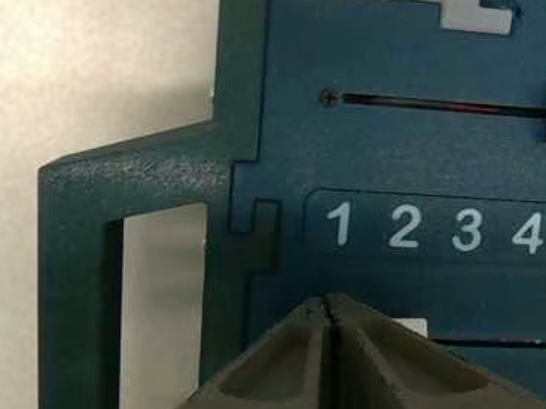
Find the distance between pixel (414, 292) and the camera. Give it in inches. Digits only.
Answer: 5.9
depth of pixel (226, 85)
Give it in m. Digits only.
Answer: 0.138
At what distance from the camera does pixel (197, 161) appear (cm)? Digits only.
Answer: 14.0
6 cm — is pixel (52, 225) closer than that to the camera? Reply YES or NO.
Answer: NO.
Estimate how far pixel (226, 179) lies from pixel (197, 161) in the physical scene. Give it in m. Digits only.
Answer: 0.008
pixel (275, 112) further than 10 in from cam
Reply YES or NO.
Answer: NO.
